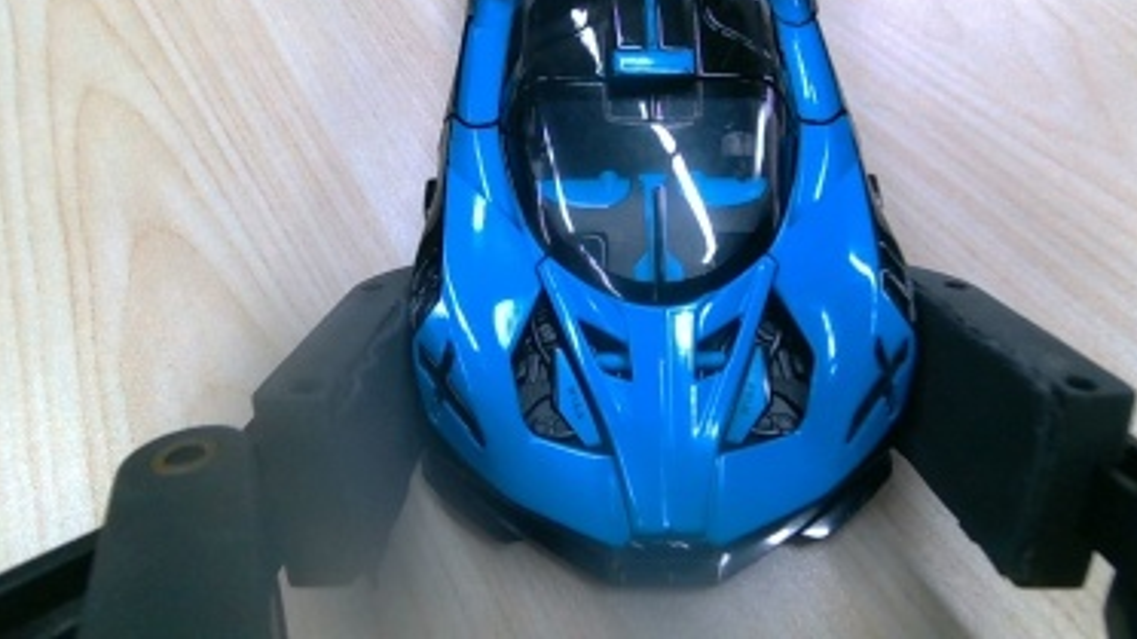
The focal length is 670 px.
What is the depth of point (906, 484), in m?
0.098
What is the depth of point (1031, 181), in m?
0.126
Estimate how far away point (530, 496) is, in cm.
8.1
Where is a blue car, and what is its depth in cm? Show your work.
Pixel: (664, 310)
Endpoints: (423, 243), (894, 243)
Size in the image = 894 − 423 = 471 px
Physical size ≈ 5.9 cm
Depth = focal length × physical size / size in the image = 670 × 5.9 / 471 = 8.4 cm
